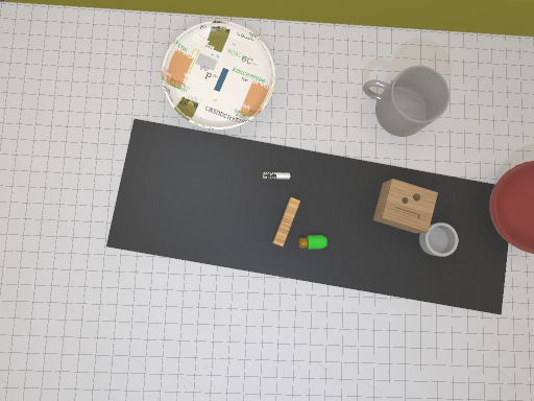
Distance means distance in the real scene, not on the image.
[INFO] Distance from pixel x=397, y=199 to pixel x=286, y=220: 176 mm
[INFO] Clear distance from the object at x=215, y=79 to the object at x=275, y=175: 84 mm
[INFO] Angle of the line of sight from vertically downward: 7 deg
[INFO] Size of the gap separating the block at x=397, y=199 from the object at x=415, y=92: 87 mm
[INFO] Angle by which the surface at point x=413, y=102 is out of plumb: 90 deg
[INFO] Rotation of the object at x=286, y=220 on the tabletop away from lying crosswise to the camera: 69 deg
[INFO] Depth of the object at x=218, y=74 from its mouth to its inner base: 15 mm
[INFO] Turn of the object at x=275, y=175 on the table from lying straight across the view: 2 deg
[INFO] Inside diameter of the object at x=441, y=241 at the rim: 44 mm
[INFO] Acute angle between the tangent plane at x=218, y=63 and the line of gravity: 90 deg
